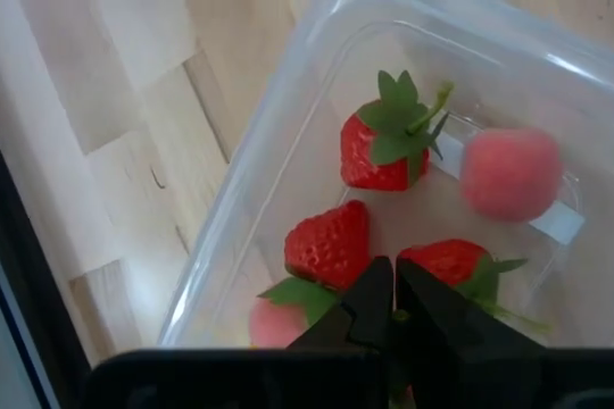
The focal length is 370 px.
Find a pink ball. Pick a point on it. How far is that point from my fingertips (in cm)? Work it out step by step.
Where the fingertips would meet: at (394, 272), depth ≈ 11.0 cm
Pink ball: at (511, 170), depth ≈ 10.9 cm
Ahead = object depth − fingertip depth = 10.9 − 11.0 = -0.1 cm
Right of the fingertips ≈ 3.5 cm
Down from the fingertips ≈ -3.0 cm
Distance = √(ahead² + right² + down²) = √((-0.1)² + 3.5² + (-3.0)²) = 4.6 cm
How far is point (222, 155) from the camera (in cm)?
16.5
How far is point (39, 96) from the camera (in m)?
0.190
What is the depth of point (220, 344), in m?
0.176
